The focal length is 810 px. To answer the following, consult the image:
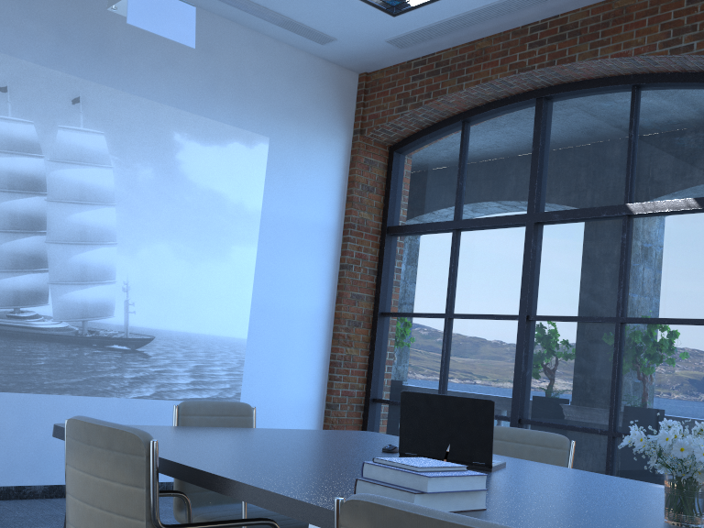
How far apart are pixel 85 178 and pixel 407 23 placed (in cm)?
284

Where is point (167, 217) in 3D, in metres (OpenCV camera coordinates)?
(-1.49, -0.37, 6.64)

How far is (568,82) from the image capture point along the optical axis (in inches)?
258

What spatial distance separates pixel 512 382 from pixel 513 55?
265 cm

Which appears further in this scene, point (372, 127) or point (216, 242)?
point (372, 127)

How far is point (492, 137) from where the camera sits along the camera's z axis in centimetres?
719

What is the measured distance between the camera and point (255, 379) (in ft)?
23.4

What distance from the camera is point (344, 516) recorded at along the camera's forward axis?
5.36ft

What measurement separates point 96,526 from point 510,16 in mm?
5159

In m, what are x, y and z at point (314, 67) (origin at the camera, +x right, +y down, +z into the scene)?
(-0.34, -1.83, 7.67)

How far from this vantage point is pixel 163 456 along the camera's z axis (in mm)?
2710

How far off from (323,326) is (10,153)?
10.1 ft

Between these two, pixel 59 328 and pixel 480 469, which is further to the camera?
pixel 59 328

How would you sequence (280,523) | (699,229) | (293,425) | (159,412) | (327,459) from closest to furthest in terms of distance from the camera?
1. (327,459)
2. (280,523)
3. (699,229)
4. (159,412)
5. (293,425)

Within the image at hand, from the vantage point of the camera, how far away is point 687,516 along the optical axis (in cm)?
223

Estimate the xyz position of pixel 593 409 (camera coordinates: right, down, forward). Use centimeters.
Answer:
(181, 109, 599)

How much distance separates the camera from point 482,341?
22.7ft

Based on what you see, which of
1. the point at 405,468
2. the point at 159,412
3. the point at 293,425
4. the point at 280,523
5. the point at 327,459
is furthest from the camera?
the point at 293,425

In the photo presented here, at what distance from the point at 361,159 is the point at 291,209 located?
93cm

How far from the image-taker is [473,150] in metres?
7.35

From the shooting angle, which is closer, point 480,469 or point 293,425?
point 480,469

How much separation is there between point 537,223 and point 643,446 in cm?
448

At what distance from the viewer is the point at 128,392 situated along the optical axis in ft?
20.9
